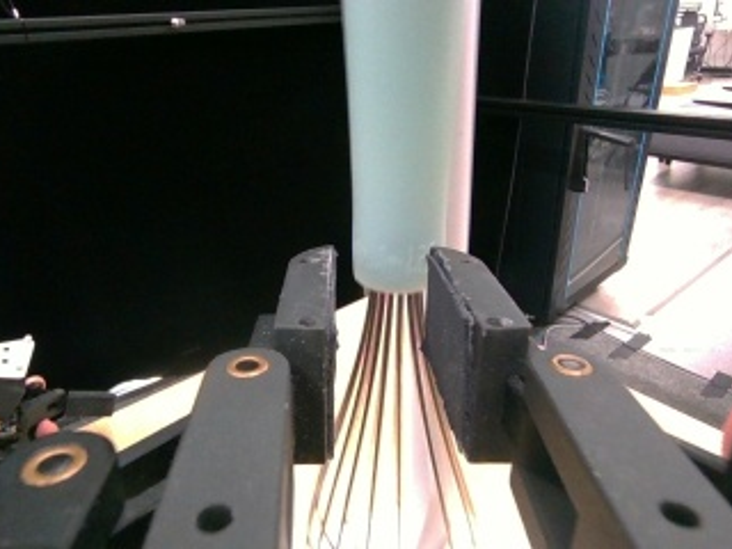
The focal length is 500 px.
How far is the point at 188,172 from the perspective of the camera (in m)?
1.155

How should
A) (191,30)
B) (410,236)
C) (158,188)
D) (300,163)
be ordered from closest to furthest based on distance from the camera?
(410,236) < (191,30) < (158,188) < (300,163)

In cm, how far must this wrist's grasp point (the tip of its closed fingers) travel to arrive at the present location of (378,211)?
2.6

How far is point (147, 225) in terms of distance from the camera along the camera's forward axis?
1.140 m

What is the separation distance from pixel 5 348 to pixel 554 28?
1.371 metres

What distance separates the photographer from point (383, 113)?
4.35 inches

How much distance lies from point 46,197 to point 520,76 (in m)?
1.179

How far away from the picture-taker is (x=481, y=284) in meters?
0.092

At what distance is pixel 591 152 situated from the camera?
1.492 metres

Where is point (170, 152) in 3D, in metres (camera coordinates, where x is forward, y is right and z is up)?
(1.111, -0.444, 0.278)

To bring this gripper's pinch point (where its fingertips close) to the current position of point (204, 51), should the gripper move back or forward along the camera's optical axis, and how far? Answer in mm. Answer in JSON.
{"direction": "forward", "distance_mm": 967}

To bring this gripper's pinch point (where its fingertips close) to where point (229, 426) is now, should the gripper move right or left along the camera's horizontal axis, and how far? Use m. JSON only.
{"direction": "left", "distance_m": 0.023}

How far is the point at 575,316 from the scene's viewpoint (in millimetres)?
1798

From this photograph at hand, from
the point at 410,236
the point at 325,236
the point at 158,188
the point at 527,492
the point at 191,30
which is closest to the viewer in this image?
the point at 527,492

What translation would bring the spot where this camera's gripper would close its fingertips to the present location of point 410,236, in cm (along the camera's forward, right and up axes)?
(1.1, 0.5, 1.8)

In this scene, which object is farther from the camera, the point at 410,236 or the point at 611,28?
the point at 611,28

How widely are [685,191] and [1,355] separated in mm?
3338

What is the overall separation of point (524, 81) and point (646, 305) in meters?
1.004

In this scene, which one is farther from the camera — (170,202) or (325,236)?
(325,236)

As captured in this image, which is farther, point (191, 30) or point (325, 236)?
point (325, 236)

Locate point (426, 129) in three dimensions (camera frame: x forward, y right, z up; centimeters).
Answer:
(11.1, 1.3, 3.2)

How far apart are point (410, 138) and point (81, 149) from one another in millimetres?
1097

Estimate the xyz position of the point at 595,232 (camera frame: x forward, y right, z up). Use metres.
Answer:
(1.796, 0.822, 0.152)

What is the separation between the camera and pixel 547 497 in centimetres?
7.2

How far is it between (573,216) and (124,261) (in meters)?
1.281

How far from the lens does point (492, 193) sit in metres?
1.456

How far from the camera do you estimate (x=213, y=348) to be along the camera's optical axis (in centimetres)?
136.8
